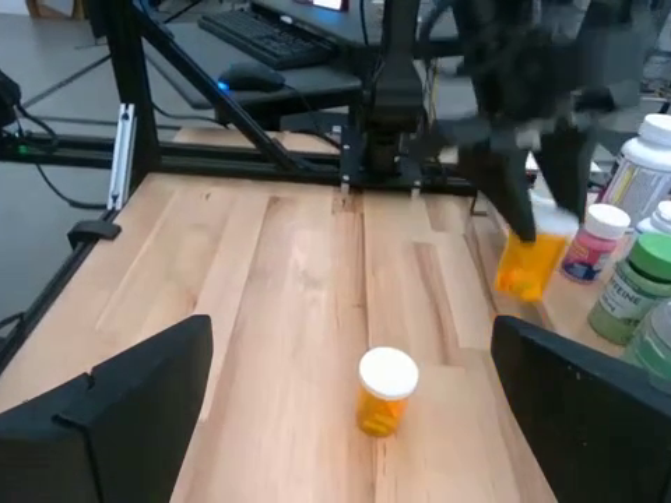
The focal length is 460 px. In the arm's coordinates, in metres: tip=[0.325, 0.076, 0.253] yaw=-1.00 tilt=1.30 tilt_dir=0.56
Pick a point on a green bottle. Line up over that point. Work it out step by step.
Green bottle: pixel (646, 281)
Where the gripper would land: below the image
Error right in the image ≈ 0.271 m
Error up in the image ≈ 0.215 m
Image right, in the arm's axes = (cos(yaw), sin(yaw)) = (cos(-1.00), sin(-1.00)) = (0.540, -0.841)
Image up, in the arm's axes = (-sin(yaw), cos(yaw)) = (0.841, 0.540)
Move = error right * image right + error up * image up = 0.271 * (0.540, -0.841) + 0.215 * (0.841, 0.540) = (0.327, -0.112) m
Target = tip + move = (0.325, 0.076) + (0.327, -0.112) = (0.652, -0.036) m
Length of the move = sqrt(0.327^2 + (-0.112)^2) = 0.346 m
Lined up before the move (within 0.02 m)? 0.346 >= 0.02, so no
